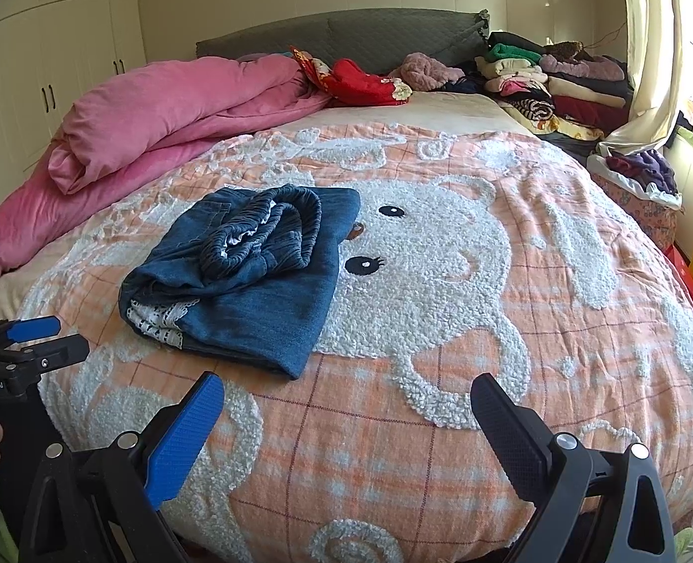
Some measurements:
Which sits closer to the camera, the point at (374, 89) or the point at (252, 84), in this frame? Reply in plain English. The point at (252, 84) is closer to the camera.
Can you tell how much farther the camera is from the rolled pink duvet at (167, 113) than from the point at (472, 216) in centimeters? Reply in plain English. It's 17.7cm deeper.
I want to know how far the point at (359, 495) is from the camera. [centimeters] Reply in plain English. That's 14.5cm.
